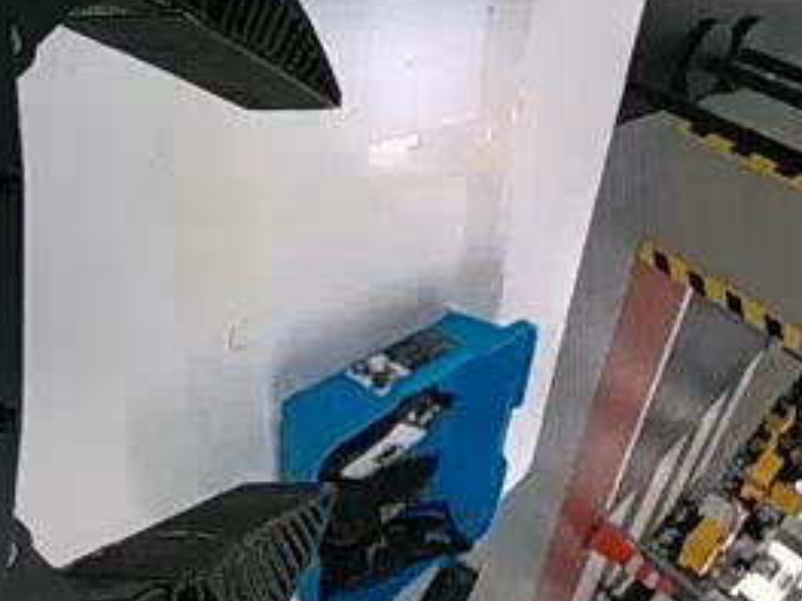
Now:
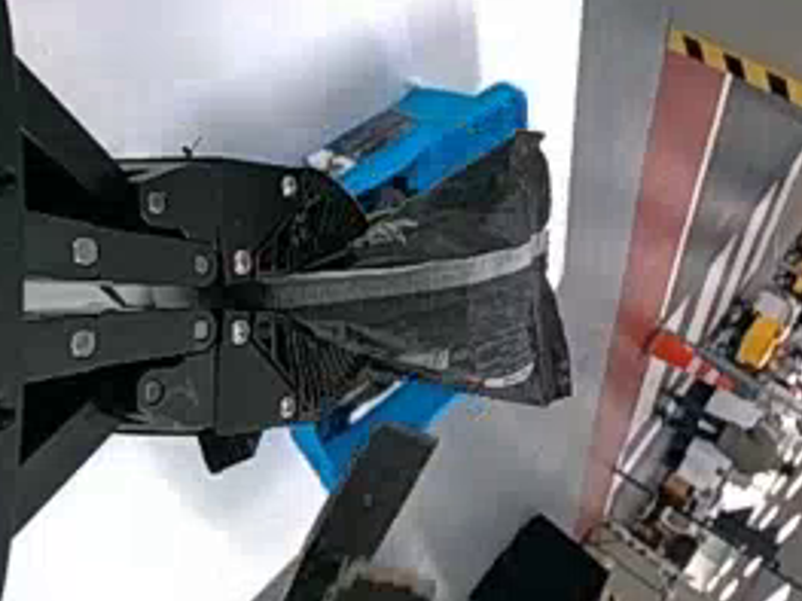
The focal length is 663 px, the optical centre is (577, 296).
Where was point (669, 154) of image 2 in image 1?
[630, 352]
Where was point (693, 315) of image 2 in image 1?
[638, 511]
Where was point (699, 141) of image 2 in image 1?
[660, 342]
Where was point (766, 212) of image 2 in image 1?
[717, 415]
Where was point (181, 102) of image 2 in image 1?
[297, 316]
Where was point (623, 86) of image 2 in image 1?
[596, 287]
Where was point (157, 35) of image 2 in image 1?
[298, 274]
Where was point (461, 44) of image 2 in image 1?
[491, 281]
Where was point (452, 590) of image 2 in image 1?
out of view
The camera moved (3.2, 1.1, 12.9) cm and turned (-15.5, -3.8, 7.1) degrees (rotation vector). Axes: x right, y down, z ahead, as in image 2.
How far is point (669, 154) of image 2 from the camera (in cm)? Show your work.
Same point in image 1: (630, 352)
Lens distortion: small
Corrected for the turn = (630, 352) rotated by (15.5, 3.8, -7.1) degrees = (671, 161)
Parallax in y = 161 - 154 = 7 px, too small to triangulate
Depth by eye ≈ 335.6 cm
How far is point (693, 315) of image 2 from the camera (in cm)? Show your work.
Same point in image 1: (638, 511)
Lens distortion: small
Corrected for the turn = (638, 511) rotated by (15.5, 3.8, -7.1) degrees = (693, 315)
Parallax in x = 693 - 693 = 0 px, too small to triangulate
Depth by eye ≈ 582.3 cm
